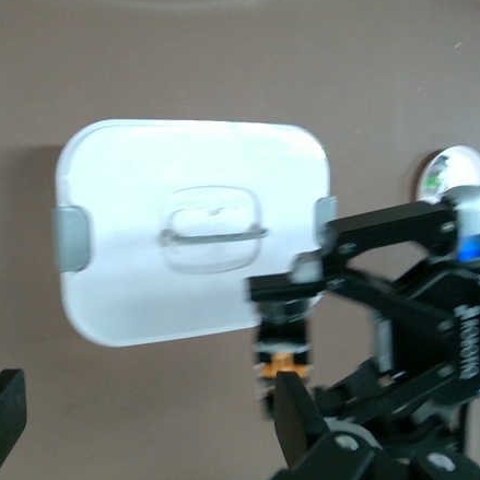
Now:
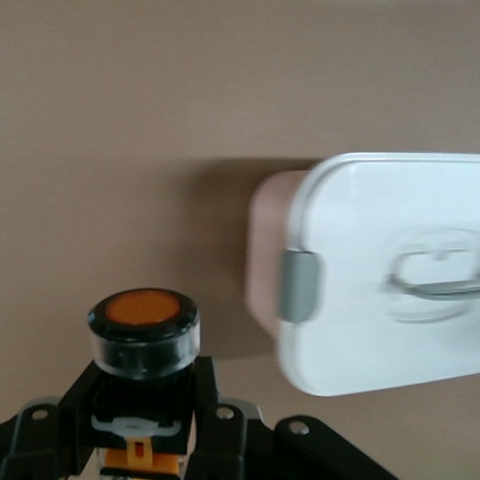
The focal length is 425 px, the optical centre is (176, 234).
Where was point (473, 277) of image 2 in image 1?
[248, 229]
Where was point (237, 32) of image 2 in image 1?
[43, 34]
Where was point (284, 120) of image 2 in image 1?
[97, 111]
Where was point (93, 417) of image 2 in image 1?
on the gripper
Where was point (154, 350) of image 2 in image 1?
moved
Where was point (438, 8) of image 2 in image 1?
[234, 16]
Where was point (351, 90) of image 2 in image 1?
[160, 84]
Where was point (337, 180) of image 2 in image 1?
[95, 142]
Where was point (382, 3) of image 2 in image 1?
[180, 11]
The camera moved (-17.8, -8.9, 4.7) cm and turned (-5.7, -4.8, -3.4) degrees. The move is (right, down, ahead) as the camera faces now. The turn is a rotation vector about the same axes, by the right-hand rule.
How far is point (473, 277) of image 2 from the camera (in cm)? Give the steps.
Same point in image 1: (248, 229)
Lens distortion: small
Corrected for the turn = (248, 229) rotated by (5.7, 4.8, 3.4) degrees = (287, 192)
Parallax in x = 287 − 473 = -186 px
Pixels from centre = 287 − 176 = 111 px
Depth = (focal length × move right − pixels from centre × move ahead) / parallax = (425 × (-17.8) − 111 × 4.7) / (-186) = (-7565 − 521.7) / (-186) = -8086.7 / (-186) = 43.5 cm
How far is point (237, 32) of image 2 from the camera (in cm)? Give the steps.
Same point in image 1: (43, 34)
Lens distortion: small
Corrected for the turn = (43, 34) rotated by (5.7, 4.8, 3.4) degrees = (89, -22)
Parallax in x = 89 − 237 = -148 px
Pixels from centre = 89 − 176 = -87 px
Depth = (focal length × move right − pixels from centre × move ahead) / parallax = (425 × (-17.8) − (-87) × 4.7) / (-148) = (-7565 − (-408.9)) / (-148) = -7156.1 / (-148) = 48.4 cm
